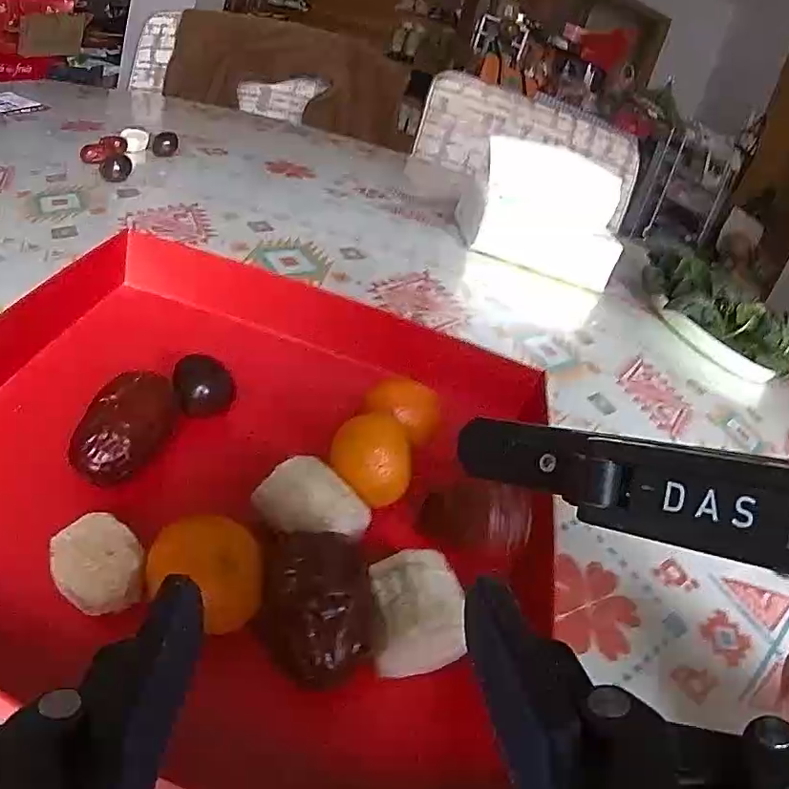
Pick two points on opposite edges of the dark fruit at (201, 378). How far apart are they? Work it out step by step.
True span ≈ 2.7 cm
Edge pixels: (196, 354), (211, 415)
Span in the image = √((211 − 196)² + (415 − 354)²) = 63 px
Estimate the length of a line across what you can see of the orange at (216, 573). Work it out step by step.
True span ≈ 3.5 cm
Edge pixels: (156, 535), (260, 602)
Span in the image = √((260 − 156)² + (602 − 535)²) = 124 px
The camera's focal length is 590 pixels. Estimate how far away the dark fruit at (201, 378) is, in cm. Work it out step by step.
Distance = focal length × true span / span in the image = 590 × 2.7 / 63 = 25.3 cm
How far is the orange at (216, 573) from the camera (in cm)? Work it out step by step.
Distance = focal length × true span / span in the image = 590 × 3.5 / 124 = 16.7 cm
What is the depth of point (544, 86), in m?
2.48
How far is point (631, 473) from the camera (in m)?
0.10
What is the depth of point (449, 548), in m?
0.22
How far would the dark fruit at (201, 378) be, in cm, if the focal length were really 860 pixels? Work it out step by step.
Distance = focal length × true span / span in the image = 860 × 2.7 / 63 = 36.9 cm
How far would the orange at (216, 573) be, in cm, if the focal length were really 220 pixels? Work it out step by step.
Distance = focal length × true span / span in the image = 220 × 3.5 / 124 = 6.2 cm
